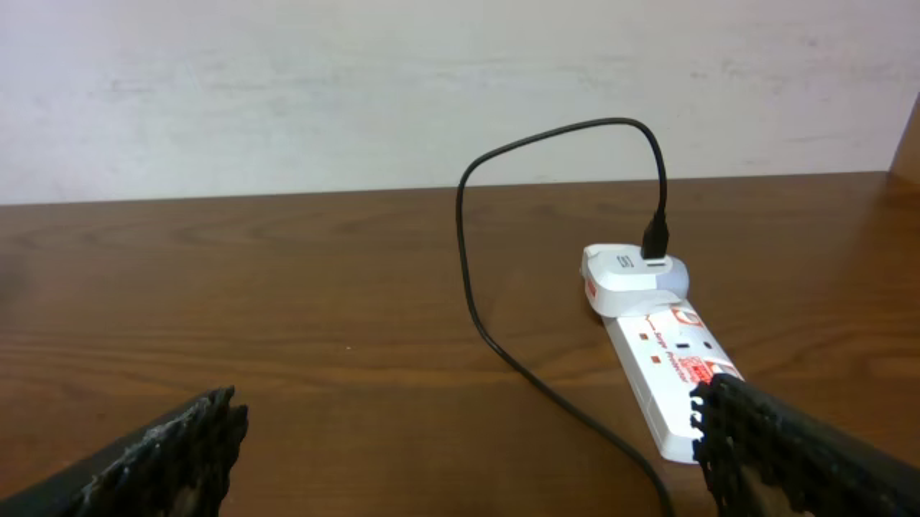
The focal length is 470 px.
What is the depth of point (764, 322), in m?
0.36
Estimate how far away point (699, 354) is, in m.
0.29
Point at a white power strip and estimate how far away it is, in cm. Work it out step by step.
Pixel: (669, 351)
Opposite edges: (636, 395), (726, 356)
Span in pixels = √((726 − 636)² + (395 − 356)²) = 98 px
Physical span ≈ 6.1 cm
Distance from the camera = focal length × physical span ÷ span in pixels = 470 × 6.1 ÷ 98 = 29.3 cm
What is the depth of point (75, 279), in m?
0.47
